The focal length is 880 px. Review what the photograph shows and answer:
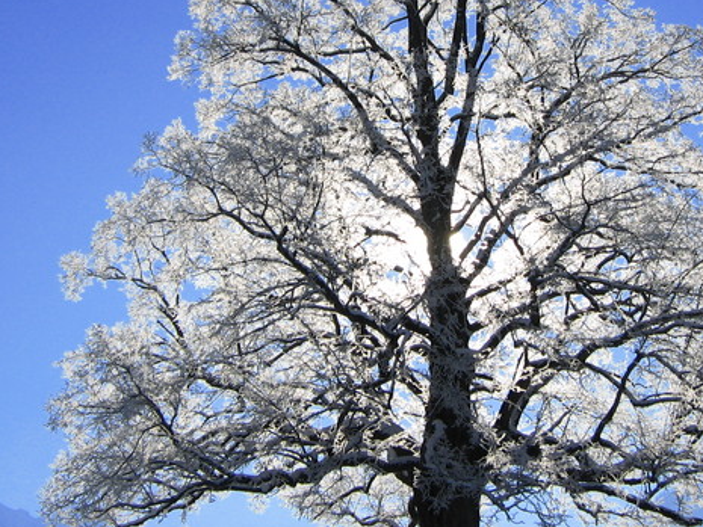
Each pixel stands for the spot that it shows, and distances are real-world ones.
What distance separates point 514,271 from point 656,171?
116 inches

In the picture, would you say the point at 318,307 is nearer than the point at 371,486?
Yes

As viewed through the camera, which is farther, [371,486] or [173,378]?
[371,486]

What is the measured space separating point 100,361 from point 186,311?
4.82ft

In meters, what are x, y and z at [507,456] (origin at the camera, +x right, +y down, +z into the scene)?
(1.95, 2.37, 11.15)

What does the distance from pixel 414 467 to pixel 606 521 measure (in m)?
2.70

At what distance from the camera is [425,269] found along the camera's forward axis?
13160mm

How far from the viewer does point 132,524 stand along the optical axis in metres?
13.4

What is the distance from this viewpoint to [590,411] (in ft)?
42.6

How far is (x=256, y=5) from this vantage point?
13.9m

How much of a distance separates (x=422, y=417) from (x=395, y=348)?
1412mm

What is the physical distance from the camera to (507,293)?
1285 cm

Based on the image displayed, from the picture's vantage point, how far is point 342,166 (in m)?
13.0

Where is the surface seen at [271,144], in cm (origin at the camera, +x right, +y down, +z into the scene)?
(-111, -168, 1220)

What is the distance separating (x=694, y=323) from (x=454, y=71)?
5.52 metres

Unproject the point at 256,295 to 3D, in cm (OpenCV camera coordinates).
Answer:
(-131, 41, 1243)

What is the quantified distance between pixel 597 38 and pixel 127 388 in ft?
29.2

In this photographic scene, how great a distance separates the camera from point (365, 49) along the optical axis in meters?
14.4

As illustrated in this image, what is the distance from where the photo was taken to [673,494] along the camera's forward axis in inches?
502

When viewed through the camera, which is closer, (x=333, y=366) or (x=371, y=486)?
(x=333, y=366)

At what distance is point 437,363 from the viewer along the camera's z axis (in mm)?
11863
